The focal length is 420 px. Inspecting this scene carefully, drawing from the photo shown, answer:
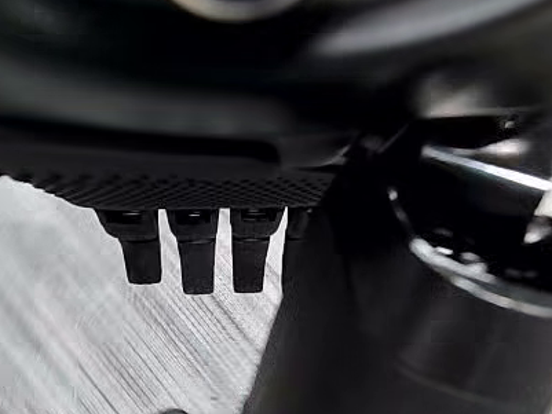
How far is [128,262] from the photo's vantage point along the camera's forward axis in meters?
0.174

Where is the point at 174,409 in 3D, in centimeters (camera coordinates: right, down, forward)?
(-14.3, 28.6, 55.4)

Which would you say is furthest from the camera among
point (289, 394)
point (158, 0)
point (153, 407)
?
point (153, 407)

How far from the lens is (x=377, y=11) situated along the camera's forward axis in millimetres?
49

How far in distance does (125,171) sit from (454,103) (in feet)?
0.176

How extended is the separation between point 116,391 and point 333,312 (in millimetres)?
596

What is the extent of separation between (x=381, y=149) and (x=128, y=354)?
59.5 cm

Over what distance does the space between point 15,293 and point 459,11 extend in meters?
0.679

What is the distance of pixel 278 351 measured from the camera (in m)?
0.072

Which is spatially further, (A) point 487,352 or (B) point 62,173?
(B) point 62,173

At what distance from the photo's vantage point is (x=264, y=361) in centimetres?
7.7

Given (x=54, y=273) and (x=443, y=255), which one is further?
(x=54, y=273)

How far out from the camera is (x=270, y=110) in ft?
0.191

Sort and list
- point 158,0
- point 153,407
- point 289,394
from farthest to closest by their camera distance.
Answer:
point 153,407 → point 289,394 → point 158,0

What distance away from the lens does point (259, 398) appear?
0.250 feet

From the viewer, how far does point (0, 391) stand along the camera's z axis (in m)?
0.533

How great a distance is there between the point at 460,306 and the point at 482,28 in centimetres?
3.2

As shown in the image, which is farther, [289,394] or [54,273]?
[54,273]

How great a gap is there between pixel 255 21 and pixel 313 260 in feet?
0.115

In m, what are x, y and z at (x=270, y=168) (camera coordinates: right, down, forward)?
(-0.001, -0.006, 0.073)

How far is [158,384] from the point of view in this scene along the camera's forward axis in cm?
56.1

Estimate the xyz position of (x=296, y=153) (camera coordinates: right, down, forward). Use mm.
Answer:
(3, -8, 67)

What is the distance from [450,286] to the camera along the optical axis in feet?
0.172
